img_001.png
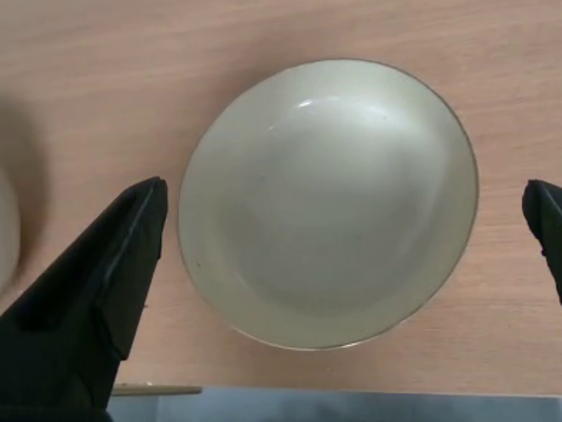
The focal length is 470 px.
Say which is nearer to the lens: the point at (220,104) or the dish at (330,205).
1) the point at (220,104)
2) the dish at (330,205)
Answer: 2
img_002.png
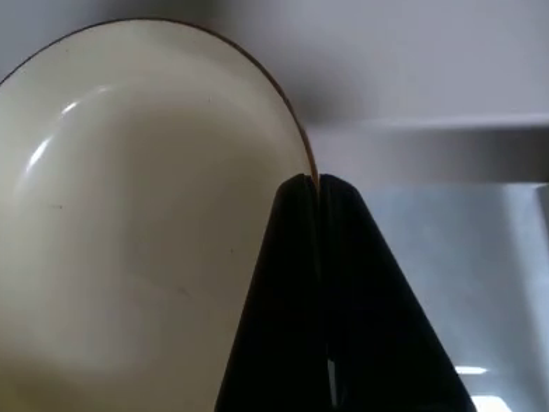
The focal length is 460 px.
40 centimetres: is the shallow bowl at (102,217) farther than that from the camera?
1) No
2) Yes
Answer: 1
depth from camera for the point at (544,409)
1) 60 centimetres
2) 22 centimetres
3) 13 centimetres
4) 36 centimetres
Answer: 1
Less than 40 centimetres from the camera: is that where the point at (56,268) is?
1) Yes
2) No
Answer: 1
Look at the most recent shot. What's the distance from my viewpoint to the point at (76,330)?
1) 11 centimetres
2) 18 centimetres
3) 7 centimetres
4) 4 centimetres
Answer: 2
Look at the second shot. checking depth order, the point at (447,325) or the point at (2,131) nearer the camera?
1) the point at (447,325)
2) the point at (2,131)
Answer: 2
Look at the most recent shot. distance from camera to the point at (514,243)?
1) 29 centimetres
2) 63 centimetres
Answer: 2
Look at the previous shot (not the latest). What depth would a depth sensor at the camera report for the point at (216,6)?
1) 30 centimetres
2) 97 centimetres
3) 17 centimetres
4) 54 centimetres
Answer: 1
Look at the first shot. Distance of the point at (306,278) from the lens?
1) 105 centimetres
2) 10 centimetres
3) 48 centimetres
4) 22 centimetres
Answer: 4
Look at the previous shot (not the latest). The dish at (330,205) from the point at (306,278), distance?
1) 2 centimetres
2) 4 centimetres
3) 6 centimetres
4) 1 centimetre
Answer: 2
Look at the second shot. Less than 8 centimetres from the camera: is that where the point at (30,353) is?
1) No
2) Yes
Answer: 1
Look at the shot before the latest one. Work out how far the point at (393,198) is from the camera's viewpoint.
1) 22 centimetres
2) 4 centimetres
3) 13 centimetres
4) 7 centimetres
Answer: 1
